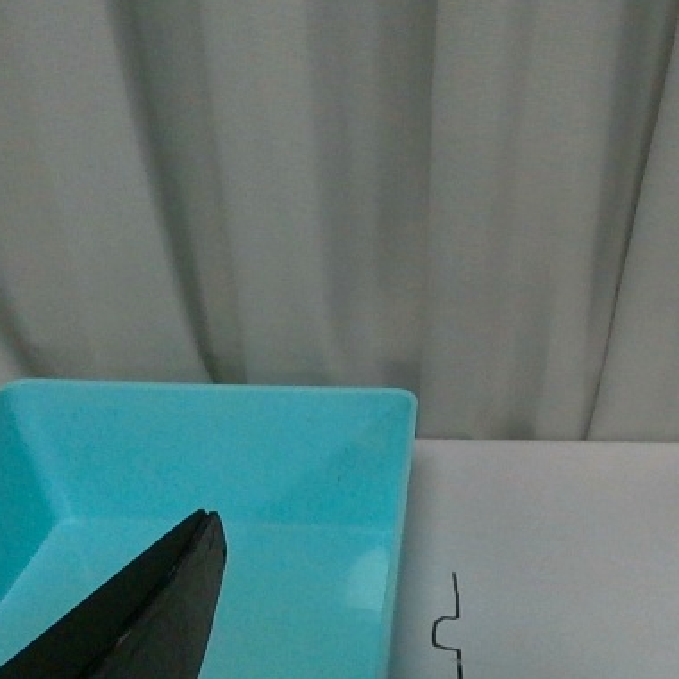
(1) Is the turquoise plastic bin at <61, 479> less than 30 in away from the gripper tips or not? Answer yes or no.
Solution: yes
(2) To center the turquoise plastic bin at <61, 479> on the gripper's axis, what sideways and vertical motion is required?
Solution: left: 9.5 in, down: 8.4 in
